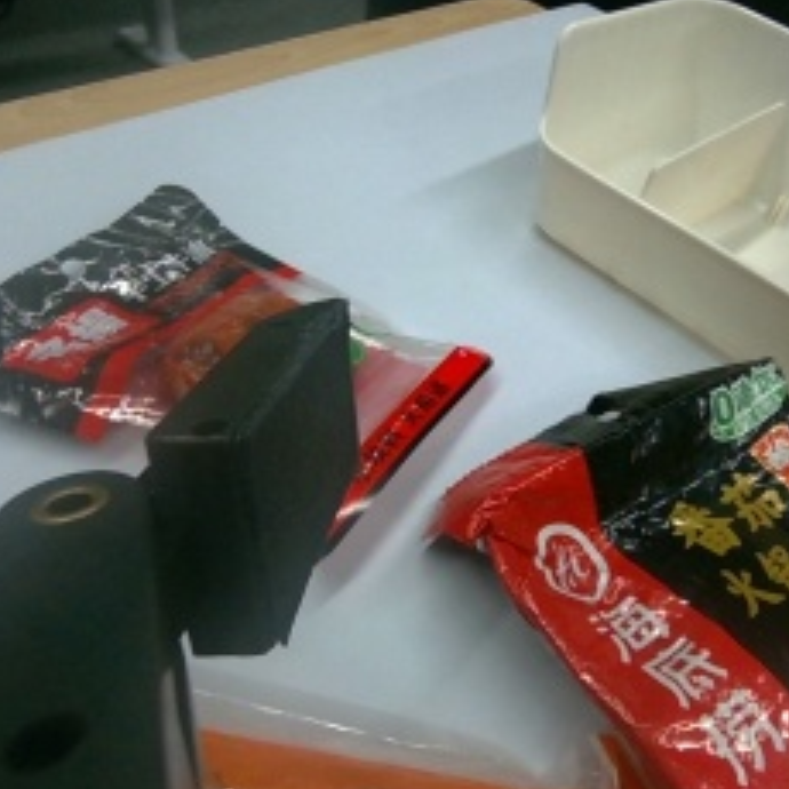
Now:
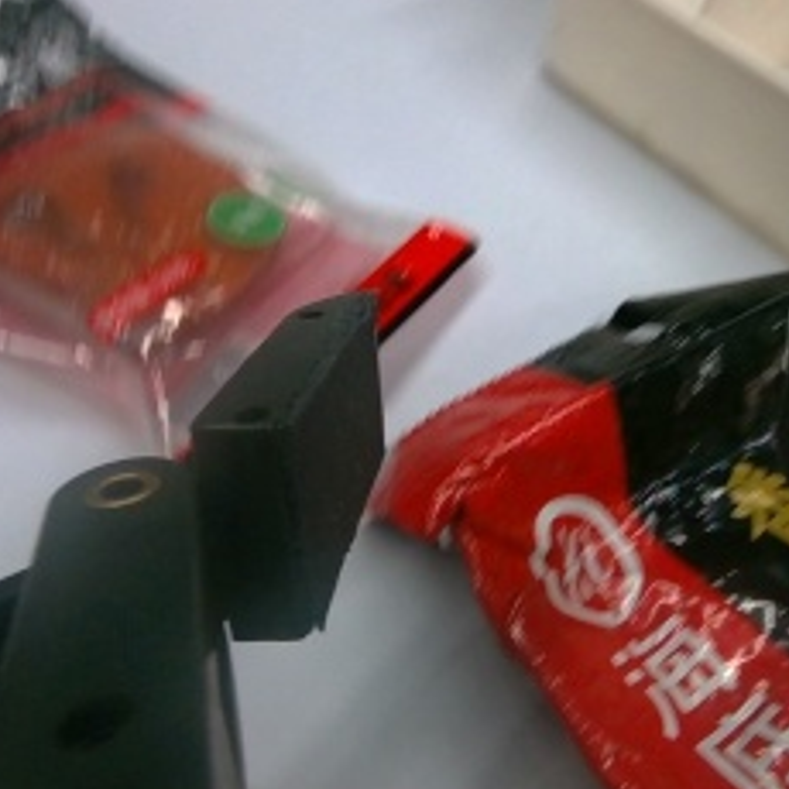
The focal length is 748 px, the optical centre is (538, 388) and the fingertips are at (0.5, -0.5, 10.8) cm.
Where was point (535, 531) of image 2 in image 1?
[537, 543]
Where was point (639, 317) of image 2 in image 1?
[606, 405]
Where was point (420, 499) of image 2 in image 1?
[463, 520]
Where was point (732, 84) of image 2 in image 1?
[666, 237]
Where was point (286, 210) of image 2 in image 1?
[362, 342]
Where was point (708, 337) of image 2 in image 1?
[650, 416]
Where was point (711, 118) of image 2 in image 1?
[656, 261]
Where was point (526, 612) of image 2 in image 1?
[532, 589]
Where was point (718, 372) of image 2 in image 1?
[658, 439]
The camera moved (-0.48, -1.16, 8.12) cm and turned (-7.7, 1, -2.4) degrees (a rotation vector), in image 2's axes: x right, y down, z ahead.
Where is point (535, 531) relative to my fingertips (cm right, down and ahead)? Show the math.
Match in image 1: (537, 543)
Lens distortion: small
With the camera's turn undone = (537, 543) rotated by (7.7, -1, 2.4) degrees = (520, 440)
Shift in y = 440 − 531 = -91 px
Pixels from centre = 440 − 388 = 52 px
Depth = (focal length × move down − pixels from centre × move ahead) ÷ shift = (748 × (-1.16) − 52 × 8.12) ÷ (-91) = (-867.68 − 422.24) ÷ (-91) = -1289.92 ÷ (-91) = 14.2 cm
Right of the camera = (x − centre x) × depth ÷ focal length = (535 − 538) × 14.2 ÷ 748 = -0.1 cm
Down from the camera = (y − centre y) × depth ÷ focal length = (531 − 388) × 14.2 ÷ 748 = 2.7 cm
From the fingertips = (right, down, depth) − fingertips = (-0.1, 2.7, 14.2) − (0.5, -0.5, 10.8) = (-0.6, 3.2, 3.4) cm
Between the fingers? no
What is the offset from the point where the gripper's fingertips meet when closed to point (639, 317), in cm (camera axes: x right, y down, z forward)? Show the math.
Match in image 1: (606, 405)
Lens distortion: small
With the camera's turn undone = (606, 405) rotated by (7.7, -1, 2.4) degrees = (595, 307)
Shift in x = 595 − 639 = -44 px
Pixels from centre = 595 − 538 = 57 px
Depth = (focal length × move right − pixels from centre × move ahead) ÷ shift = (748 × (-0.48) − 57 × 8.12) ÷ (-44) = (-359.04 − 462.84) ÷ (-44) = -821.88 ÷ (-44) = 18.7 cm
Right of the camera = (x − centre x) × depth ÷ focal length = (639 − 538) × 18.7 ÷ 748 = 2.5 cm
Down from the camera = (y − centre y) × depth ÷ focal length = (317 − 388) × 18.7 ÷ 748 = -1.8 cm
From the fingertips = (right, down, depth) − fingertips = (2.5, -1.8, 18.7) − (0.5, -0.5, 10.8) = (2.0, -1.3, 7.9) cm
Between the fingers? no
